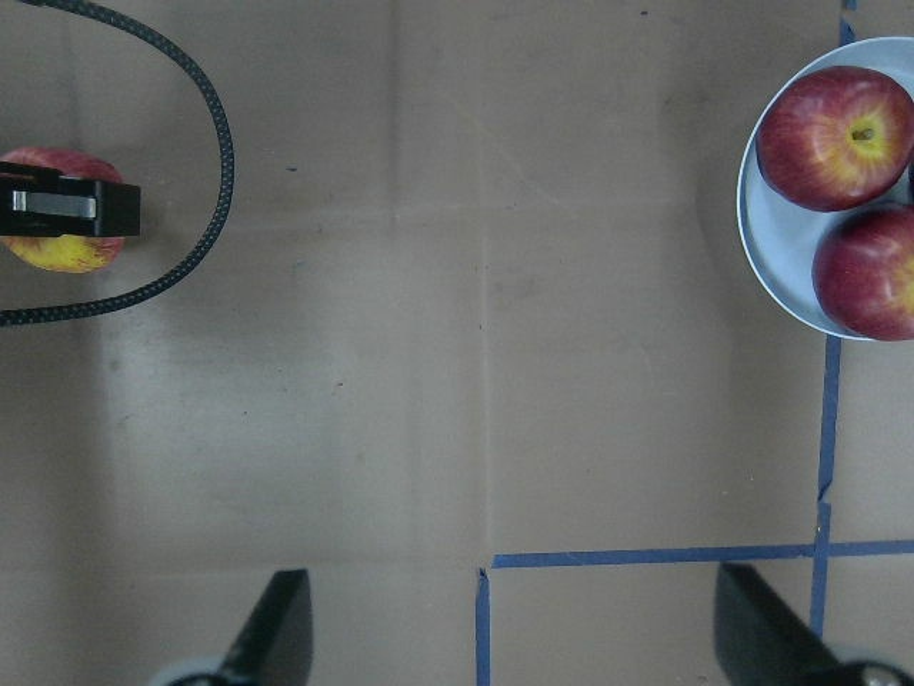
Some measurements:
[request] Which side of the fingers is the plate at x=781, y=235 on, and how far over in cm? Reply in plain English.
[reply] Approximately 18.9 cm to the right.
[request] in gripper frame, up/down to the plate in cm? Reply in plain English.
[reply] 10.0 cm up.
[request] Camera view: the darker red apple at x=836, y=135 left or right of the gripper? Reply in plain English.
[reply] It's right for the darker red apple at x=836, y=135.
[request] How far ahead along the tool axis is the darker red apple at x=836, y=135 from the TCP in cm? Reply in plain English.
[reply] Something like 20.6 cm.
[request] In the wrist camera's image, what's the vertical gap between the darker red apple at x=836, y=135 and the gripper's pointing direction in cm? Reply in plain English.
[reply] Roughly 14.8 cm up.
